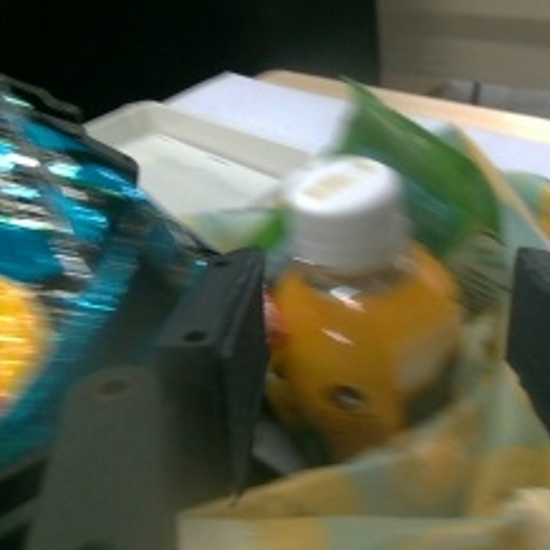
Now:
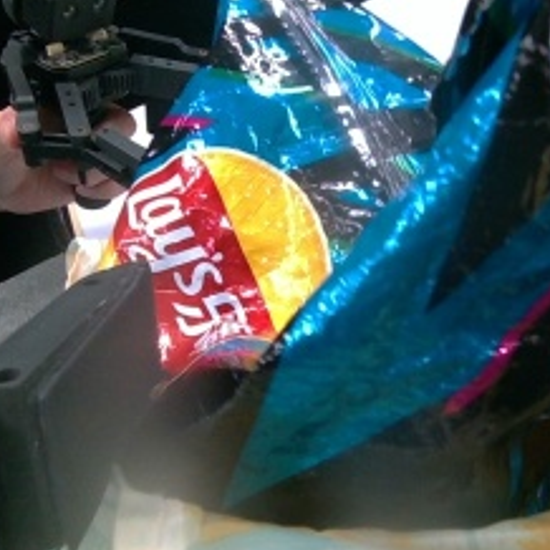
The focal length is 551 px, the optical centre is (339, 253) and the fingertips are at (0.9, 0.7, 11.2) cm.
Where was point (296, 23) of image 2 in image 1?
[40, 173]
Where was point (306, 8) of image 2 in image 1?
[44, 164]
